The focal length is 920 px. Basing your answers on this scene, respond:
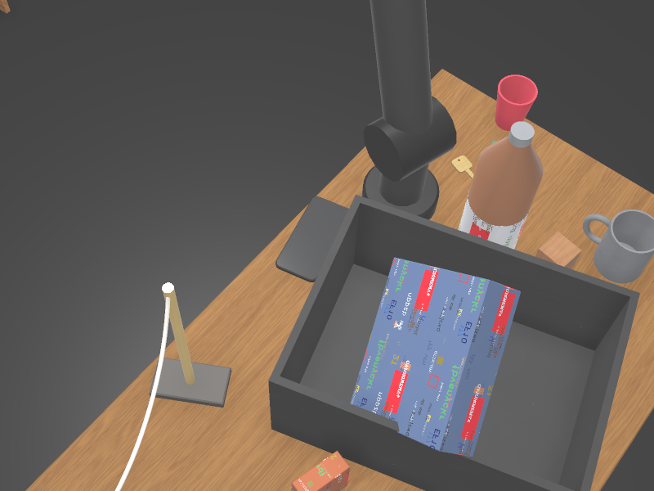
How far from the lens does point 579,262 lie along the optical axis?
4.698 feet

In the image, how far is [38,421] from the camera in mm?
1950

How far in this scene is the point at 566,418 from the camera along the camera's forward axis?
4.248 ft

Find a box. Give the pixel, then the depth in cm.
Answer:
[436,353], 109.2 cm

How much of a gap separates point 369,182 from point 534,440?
1.529ft

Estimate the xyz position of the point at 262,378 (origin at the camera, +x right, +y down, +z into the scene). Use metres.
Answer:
(-0.093, 0.189, 1.316)

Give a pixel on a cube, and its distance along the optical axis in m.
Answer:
(559, 251), 1.387 m

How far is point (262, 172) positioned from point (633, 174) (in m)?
0.934

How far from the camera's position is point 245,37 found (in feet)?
8.325

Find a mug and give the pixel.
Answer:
(629, 235)

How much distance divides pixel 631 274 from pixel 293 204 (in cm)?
103.0

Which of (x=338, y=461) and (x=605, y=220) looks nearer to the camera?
(x=338, y=461)

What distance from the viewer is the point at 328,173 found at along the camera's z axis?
2.306 metres

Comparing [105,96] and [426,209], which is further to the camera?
[105,96]

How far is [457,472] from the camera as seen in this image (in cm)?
113.9

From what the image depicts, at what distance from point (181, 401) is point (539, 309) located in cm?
52.3

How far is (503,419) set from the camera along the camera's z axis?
1.291m

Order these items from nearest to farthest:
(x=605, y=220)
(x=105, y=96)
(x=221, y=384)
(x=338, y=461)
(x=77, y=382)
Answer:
(x=338, y=461), (x=221, y=384), (x=605, y=220), (x=77, y=382), (x=105, y=96)

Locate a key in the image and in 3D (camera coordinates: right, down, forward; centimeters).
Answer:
(463, 165), at (22.4, -13.1, 151.8)

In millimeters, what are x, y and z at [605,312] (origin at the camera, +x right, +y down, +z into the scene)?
(380, 91, 1259)

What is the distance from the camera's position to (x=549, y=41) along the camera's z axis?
256.4 centimetres
